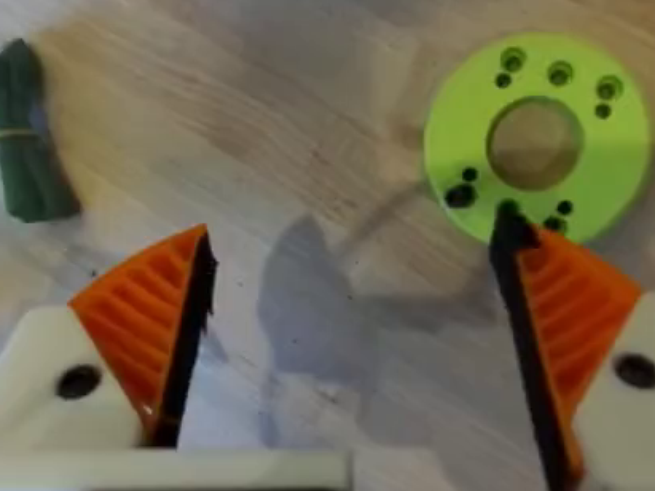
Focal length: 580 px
The worktop at (x=302, y=163) is at a depth of 28.6 cm.
The 3D distance between the point at (x=490, y=392) and the worktop at (x=302, y=163) comes to 14.0 cm.
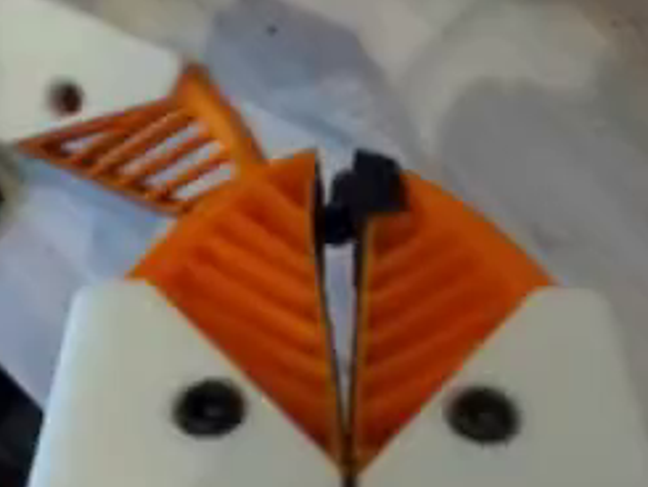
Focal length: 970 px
The point at (x=617, y=279) is at a depth of 39.5 cm.
The 3D distance between the point at (x=413, y=17) and the point at (x=620, y=239) comes to 12.3 cm.
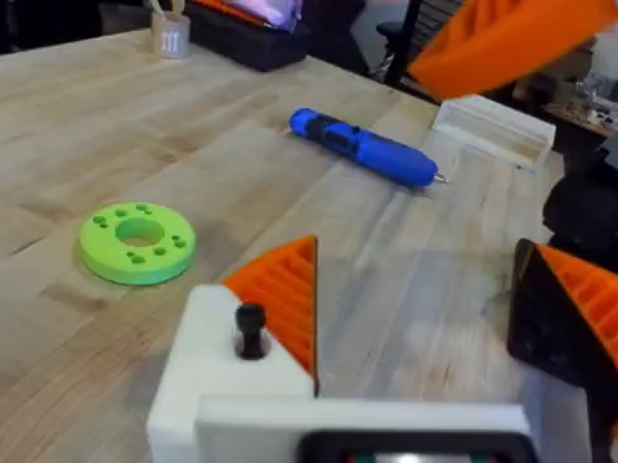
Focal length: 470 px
The white tray at (x=495, y=129) is at a depth of 78.3 cm.
The 3D distance between the white tray at (x=495, y=129) and the point at (x=146, y=54) comes to 58.2 cm.
